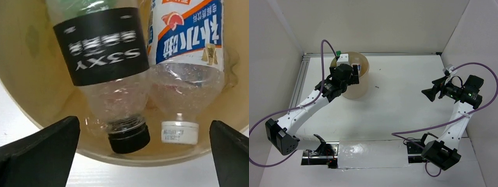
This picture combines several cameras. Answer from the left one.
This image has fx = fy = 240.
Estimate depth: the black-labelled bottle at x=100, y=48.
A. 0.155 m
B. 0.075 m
A
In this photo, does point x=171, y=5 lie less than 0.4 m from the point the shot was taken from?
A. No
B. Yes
B
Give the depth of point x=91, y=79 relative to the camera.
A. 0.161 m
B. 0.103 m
A
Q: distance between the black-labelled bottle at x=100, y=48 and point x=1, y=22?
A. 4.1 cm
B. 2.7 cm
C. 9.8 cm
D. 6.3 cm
C
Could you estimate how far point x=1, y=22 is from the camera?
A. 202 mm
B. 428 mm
A
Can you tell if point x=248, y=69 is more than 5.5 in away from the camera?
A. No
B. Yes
B
